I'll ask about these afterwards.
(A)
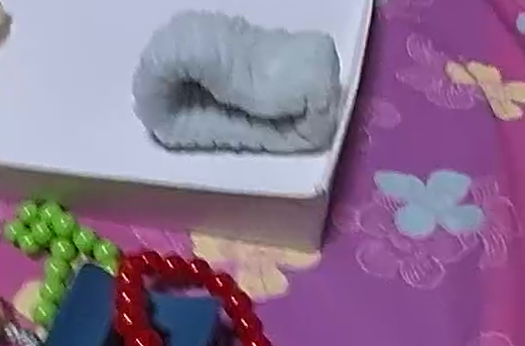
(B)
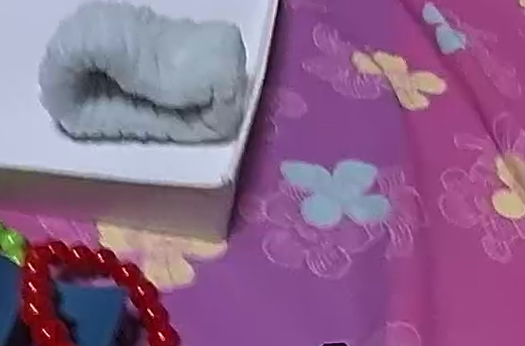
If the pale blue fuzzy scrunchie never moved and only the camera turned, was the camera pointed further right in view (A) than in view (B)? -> no
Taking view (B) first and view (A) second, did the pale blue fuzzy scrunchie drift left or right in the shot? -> right
